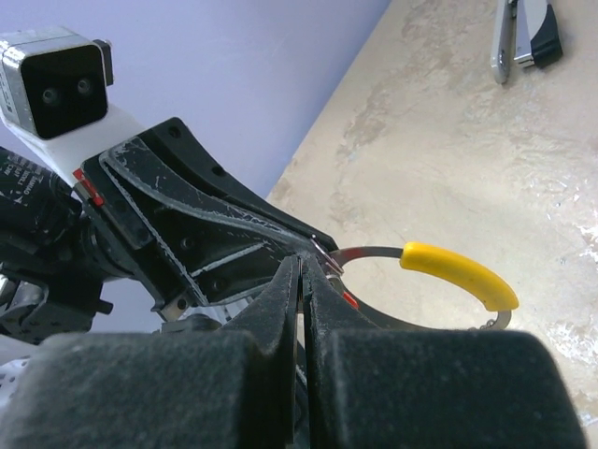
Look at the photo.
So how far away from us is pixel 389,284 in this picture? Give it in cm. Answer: Somewhere near 41.6 centimeters.
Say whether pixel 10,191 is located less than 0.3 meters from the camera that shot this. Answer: Yes
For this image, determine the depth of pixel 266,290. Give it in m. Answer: The depth is 0.107 meters.
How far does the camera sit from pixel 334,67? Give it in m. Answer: 0.688 meters, roughly.
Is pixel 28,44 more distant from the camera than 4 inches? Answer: Yes
